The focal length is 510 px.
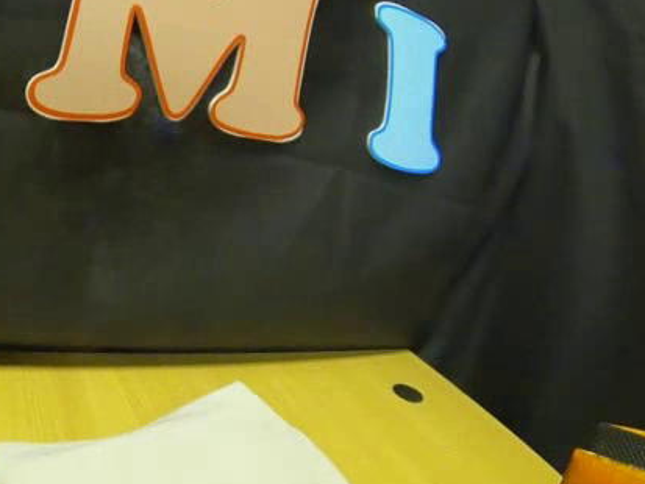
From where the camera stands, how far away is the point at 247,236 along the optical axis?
53.4cm

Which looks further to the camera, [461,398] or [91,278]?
[461,398]

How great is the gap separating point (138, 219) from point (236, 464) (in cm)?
27.3

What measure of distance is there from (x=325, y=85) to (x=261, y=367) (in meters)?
0.41

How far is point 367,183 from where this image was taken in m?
0.61

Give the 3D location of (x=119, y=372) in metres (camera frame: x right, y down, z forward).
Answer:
(-0.229, 0.172, 0.521)

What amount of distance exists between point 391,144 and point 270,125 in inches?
6.97

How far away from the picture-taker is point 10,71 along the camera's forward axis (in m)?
0.32

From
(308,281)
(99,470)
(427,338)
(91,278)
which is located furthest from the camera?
(427,338)

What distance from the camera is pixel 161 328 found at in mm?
528

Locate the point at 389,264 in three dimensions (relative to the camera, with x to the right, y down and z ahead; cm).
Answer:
(9.5, 3.2, 69.6)

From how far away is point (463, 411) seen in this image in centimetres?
74.7

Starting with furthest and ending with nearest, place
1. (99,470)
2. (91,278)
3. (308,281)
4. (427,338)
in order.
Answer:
(427,338), (308,281), (91,278), (99,470)

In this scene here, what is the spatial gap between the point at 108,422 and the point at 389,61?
54.9 centimetres

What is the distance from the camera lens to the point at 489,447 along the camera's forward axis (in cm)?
67.1

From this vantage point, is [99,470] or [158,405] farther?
[158,405]

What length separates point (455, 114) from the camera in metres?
0.66

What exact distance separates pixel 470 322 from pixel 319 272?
411mm

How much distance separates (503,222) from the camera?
0.83 metres

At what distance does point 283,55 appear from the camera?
46.7 centimetres

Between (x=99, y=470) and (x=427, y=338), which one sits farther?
(x=427, y=338)

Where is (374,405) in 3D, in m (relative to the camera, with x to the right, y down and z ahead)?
(0.084, 0.242, 0.661)

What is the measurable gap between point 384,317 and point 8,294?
52.9cm
